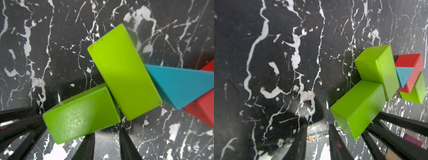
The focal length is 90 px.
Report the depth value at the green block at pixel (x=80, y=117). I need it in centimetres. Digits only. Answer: 7.2
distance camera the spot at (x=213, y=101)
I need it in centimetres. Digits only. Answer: 6.3
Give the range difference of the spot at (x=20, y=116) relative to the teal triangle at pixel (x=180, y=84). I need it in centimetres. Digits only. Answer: 2.6
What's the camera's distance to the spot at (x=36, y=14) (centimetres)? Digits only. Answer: 9.5
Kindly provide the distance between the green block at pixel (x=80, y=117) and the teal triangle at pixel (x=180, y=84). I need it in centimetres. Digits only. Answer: 7.9
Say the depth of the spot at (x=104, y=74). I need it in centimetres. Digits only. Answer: 6.7
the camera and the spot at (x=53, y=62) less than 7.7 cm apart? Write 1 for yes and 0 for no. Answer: 0
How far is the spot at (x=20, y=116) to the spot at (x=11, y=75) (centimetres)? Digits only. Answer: 5.0
